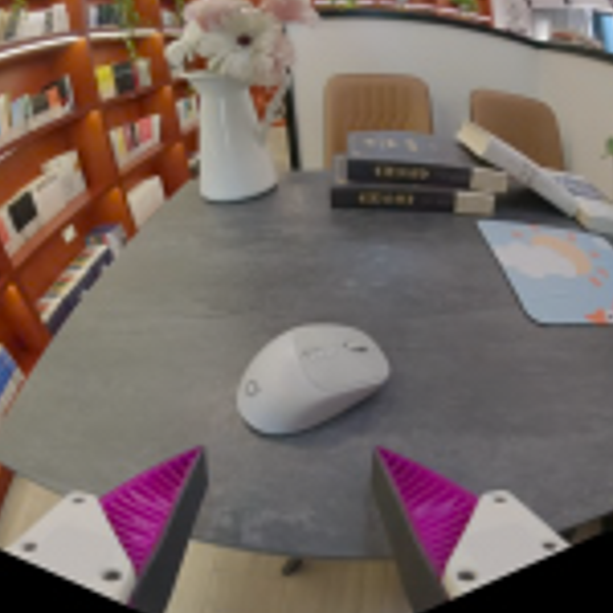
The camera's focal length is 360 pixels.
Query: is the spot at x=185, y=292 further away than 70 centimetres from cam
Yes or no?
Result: no
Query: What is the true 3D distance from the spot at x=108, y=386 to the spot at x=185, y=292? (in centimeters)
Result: 13.0 centimetres
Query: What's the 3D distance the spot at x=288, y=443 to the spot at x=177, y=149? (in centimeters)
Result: 249.5 centimetres
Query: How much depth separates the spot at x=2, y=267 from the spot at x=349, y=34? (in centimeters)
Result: 18.9 centimetres
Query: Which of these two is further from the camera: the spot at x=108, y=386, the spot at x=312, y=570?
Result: the spot at x=312, y=570
